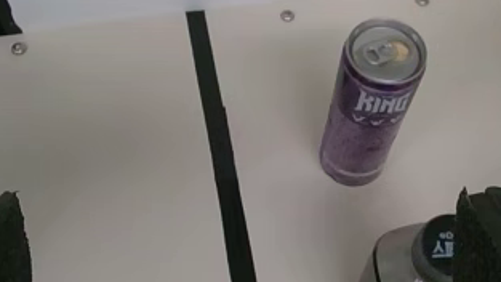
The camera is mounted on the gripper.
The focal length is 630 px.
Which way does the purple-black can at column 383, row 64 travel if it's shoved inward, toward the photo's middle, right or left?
Left.
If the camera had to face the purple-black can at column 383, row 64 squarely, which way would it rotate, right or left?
Right.
